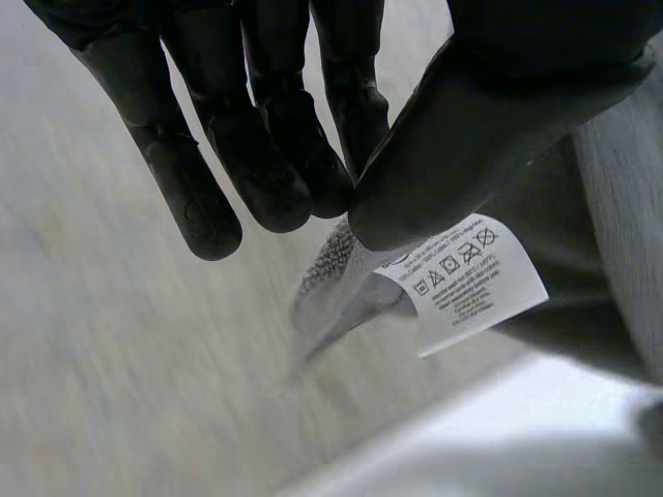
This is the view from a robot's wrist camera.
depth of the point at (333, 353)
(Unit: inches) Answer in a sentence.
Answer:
The camera is separated from the point at (333, 353) by 23.3 in.
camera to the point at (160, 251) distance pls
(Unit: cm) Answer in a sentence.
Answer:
The camera is separated from the point at (160, 251) by 52.1 cm.
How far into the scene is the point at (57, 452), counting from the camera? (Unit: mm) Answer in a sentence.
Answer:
The point at (57, 452) appears at a camera distance of 433 mm.
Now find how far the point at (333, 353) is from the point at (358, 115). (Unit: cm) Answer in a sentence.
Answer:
The straight-line distance between the point at (358, 115) and the point at (333, 353) is 49.7 cm.
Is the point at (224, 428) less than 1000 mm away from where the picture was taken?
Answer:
Yep
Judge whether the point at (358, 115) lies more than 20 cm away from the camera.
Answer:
Nope
